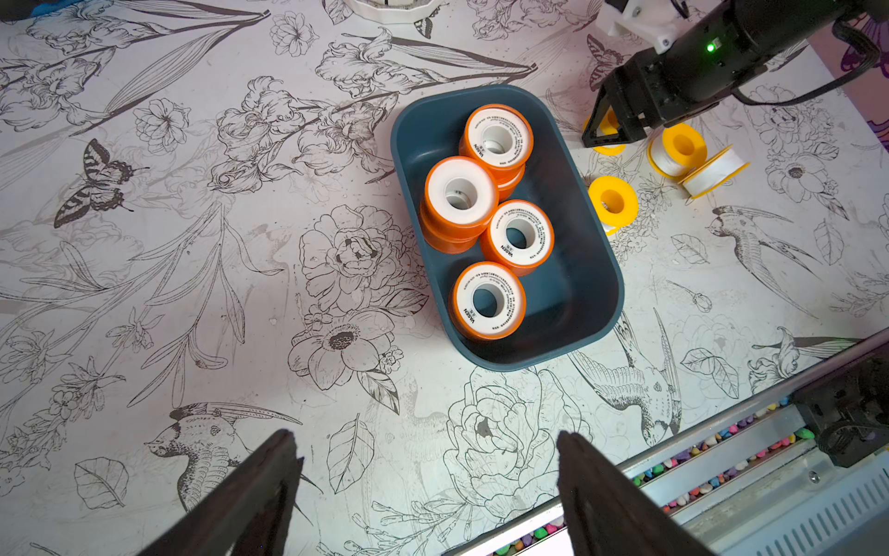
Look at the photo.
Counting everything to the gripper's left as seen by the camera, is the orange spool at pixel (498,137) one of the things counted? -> No
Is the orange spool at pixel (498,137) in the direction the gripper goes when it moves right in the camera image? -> Yes
